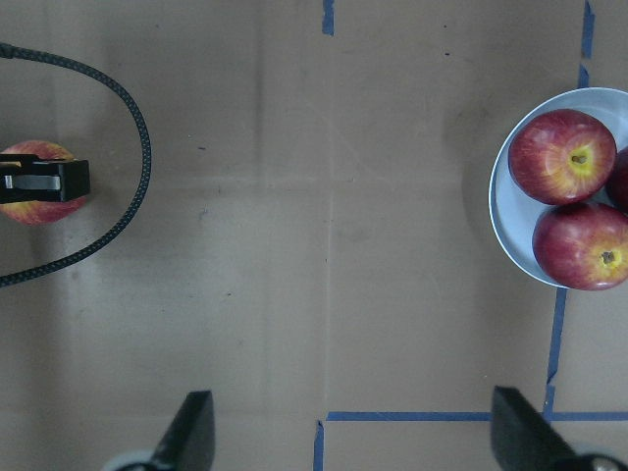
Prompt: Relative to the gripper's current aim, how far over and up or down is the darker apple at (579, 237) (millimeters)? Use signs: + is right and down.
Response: (205, -34)

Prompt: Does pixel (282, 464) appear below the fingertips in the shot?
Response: yes

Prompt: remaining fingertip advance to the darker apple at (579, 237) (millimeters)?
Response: 223

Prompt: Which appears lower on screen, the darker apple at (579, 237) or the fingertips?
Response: the fingertips

